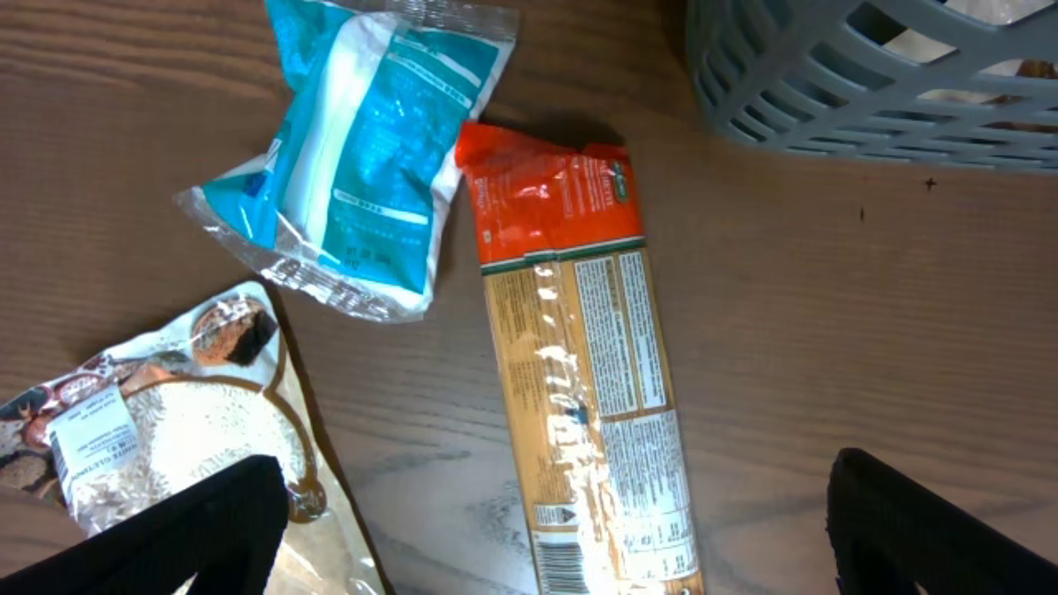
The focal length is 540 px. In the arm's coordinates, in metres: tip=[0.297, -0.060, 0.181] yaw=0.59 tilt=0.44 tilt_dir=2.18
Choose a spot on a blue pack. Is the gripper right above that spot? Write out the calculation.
Blue pack: pixel (328, 212)
Spot straight below the gripper: (534, 364)
Offset right in the picture ~ -0.088 m
Offset up in the picture ~ 0.068 m
Picture right, in the arm's axes = (cos(yaw), sin(yaw)) = (cos(0.59), sin(0.59)) = (0.831, 0.556)
Picture up, in the arm's axes = (-sin(yaw), cos(yaw)) = (-0.556, 0.831)
Move = offset right * picture right + offset up * picture up = -0.088 * (0.831, 0.556) + 0.068 * (-0.556, 0.831) = (-0.111, 0.008) m
Goal = tip + move = (0.297, -0.060) + (-0.111, 0.008) = (0.186, -0.052) m
Distance to move = sqrt((-0.111)**2 + 0.008**2) = 0.111 m
Lined up (within 0.02 m)? 0.111 >= 0.02, so no
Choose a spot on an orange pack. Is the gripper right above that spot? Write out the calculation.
Orange pack: pixel (586, 379)
Spot straight below the gripper: (534, 364)
Offset right in the picture ~ 0.024 m
Offset up in the picture ~ -0.007 m
Picture right, in the arm's axes = (cos(yaw), sin(yaw)) = (cos(0.59), sin(0.59)) = (0.831, 0.556)
Picture up, in the arm's axes = (-sin(yaw), cos(yaw)) = (-0.556, 0.831)
Move = offset right * picture right + offset up * picture up = 0.024 * (0.831, 0.556) + (-0.007) * (-0.556, 0.831) = (0.024, 0.008) m
Goal = tip + move = (0.297, -0.060) + (0.024, 0.008) = (0.321, -0.052) m
Distance to move = sqrt(0.024**2 + 0.008**2) = 0.025 m
Lined up (within 0.02 m)? 0.025 >= 0.02, so no
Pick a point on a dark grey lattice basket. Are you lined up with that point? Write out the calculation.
Dark grey lattice basket: pixel (810, 91)
Spot straight below the gripper: (534, 364)
Offset right in the picture ~ 0.085 m
Offset up in the picture ~ 0.097 m
Picture right, in the arm's axes = (cos(yaw), sin(yaw)) = (cos(0.59), sin(0.59)) = (0.831, 0.556)
Picture up, in the arm's axes = (-sin(yaw), cos(yaw)) = (-0.556, 0.831)
Move = offset right * picture right + offset up * picture up = 0.085 * (0.831, 0.556) + 0.097 * (-0.556, 0.831) = (0.017, 0.128) m
Goal = tip + move = (0.297, -0.060) + (0.017, 0.128) = (0.314, 0.068) m
Distance to move = sqrt(0.017**2 + 0.128**2) = 0.129 m
Lined up (within 0.02 m)? 0.129 >= 0.02, so no
